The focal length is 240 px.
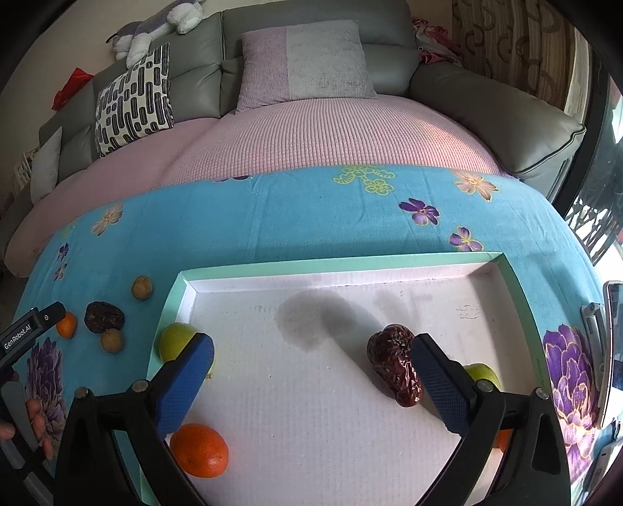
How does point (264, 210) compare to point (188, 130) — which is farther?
point (188, 130)

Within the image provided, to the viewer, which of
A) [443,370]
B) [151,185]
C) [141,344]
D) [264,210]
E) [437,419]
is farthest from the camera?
[151,185]

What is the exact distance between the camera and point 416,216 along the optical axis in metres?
0.237

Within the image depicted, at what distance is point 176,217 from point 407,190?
29.7 cm

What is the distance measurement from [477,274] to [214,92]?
3.177ft

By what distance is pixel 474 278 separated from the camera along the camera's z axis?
181mm

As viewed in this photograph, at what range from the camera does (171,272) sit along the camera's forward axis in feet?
0.726

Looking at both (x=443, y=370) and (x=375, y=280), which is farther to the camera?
(x=375, y=280)

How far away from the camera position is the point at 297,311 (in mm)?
180

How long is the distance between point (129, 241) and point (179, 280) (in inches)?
6.78

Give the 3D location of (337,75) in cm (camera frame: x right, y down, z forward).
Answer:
(7.4, -52.2, 48.9)

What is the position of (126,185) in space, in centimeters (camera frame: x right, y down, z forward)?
(-42.9, -19.2, 41.1)

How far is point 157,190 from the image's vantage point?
32.5 centimetres

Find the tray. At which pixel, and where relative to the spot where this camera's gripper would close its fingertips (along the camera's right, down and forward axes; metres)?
(344, 263), offset (0.024, -0.040, 0.046)

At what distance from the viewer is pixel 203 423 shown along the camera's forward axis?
0.130 meters

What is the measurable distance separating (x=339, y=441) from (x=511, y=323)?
167 mm

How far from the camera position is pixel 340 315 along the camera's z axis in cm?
17.6

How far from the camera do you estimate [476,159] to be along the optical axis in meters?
0.339
